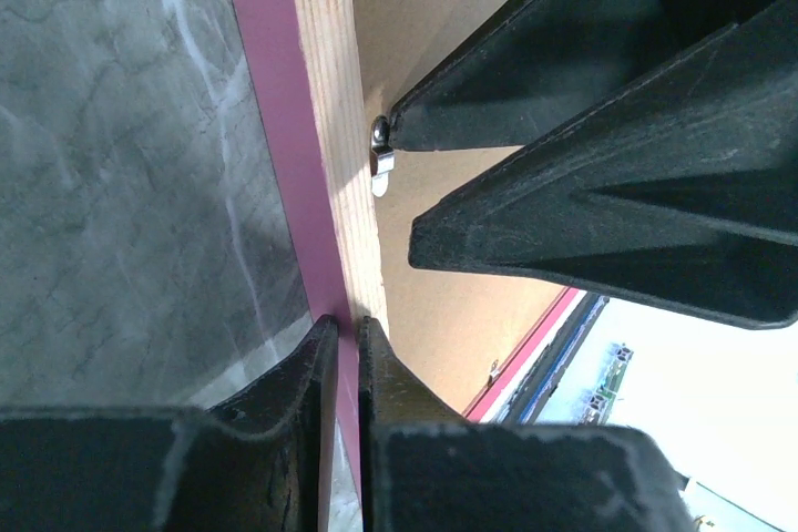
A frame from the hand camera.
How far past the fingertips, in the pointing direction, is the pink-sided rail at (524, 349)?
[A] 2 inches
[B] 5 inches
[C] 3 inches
C
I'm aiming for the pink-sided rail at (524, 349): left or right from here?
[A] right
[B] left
A
